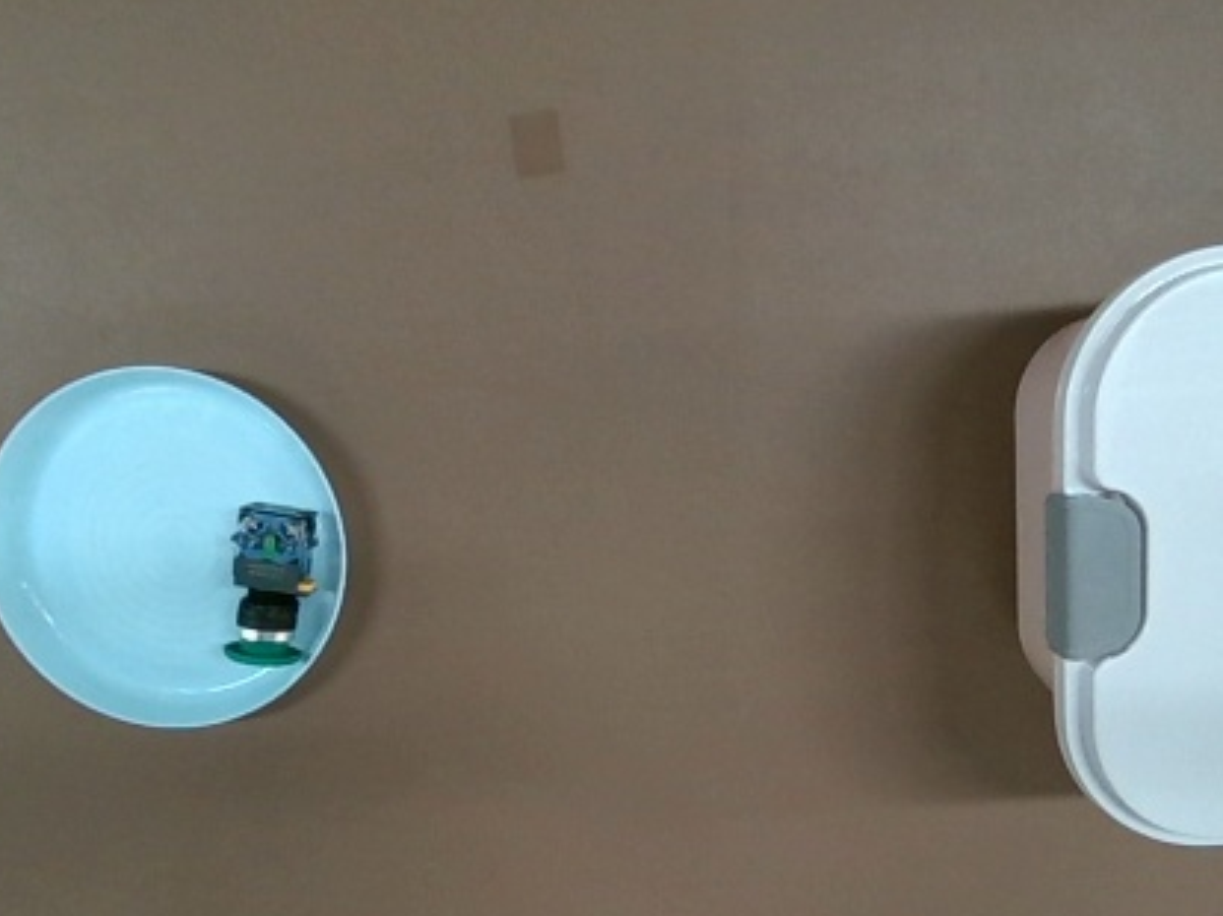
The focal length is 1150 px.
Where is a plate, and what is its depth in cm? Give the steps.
Position in the image: (116, 486)
Edges: (160, 367), (160, 725)
Size in pixels = 725 − 367 = 358 px
True size ≈ 18.4 cm
Distance from the camera = focal length × true size / size in pixels = 1150 × 18.4 / 358 = 59.1 cm
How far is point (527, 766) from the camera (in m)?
0.613
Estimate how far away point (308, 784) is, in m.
0.615
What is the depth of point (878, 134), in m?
0.550
